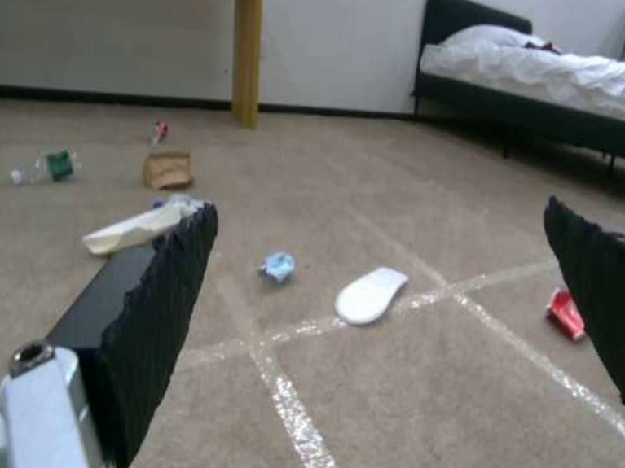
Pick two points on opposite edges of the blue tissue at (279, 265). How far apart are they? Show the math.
Physical size ≈ 7.3 cm
Endpoints: (266, 258), (292, 273)
Apparent size = √((292 - 266)² + (273 - 258)²) = 30 px
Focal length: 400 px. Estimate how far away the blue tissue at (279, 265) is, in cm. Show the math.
Depth = focal length × physical size / apparent size = 400 × 7.3 / 30 = 97.3 cm
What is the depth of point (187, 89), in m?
2.464
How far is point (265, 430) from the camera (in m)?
0.595
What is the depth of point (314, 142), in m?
2.214
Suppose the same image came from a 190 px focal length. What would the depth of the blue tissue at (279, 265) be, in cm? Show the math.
Depth = focal length × physical size / apparent size = 190 × 7.3 / 30 = 46.2 cm
